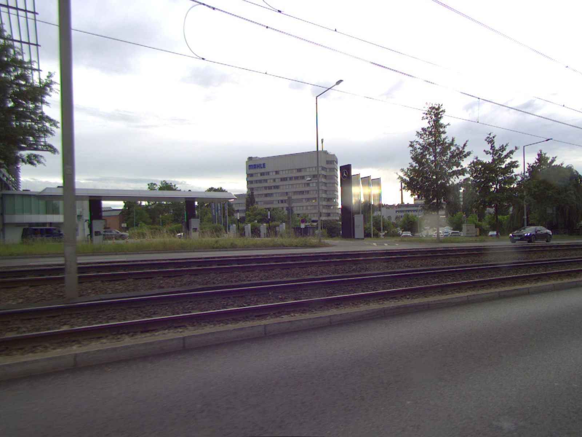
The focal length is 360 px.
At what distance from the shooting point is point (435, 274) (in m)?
10.8

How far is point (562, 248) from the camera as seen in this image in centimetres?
1805

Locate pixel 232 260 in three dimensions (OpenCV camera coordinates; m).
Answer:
(-1.82, 1.25, 11.21)

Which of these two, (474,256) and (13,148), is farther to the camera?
(13,148)

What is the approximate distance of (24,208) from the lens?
4450cm

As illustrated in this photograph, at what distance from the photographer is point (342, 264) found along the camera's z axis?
11.0 m

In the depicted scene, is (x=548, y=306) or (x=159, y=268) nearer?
(x=548, y=306)

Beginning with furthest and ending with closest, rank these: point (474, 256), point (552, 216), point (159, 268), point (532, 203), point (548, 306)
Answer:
point (552, 216) > point (532, 203) > point (474, 256) > point (159, 268) > point (548, 306)

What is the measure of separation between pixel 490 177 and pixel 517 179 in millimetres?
3069

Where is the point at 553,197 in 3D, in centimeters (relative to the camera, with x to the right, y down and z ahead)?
(3232, -247, 4448)

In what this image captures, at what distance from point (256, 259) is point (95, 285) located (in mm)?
5333

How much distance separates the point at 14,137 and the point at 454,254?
21.2m

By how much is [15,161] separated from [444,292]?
21.4m

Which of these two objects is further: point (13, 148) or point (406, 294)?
point (13, 148)

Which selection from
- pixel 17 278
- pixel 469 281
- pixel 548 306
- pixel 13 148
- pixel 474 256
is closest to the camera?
pixel 548 306

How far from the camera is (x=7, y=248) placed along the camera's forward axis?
17.2m

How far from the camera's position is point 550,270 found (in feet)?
38.8

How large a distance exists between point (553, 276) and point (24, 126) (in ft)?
81.2

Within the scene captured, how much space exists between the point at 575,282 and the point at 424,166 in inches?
1012

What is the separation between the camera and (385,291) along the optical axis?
308 inches

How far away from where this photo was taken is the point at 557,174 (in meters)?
45.0

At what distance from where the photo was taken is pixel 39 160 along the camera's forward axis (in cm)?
1988

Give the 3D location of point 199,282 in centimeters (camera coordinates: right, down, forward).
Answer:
(-205, 138, 803)
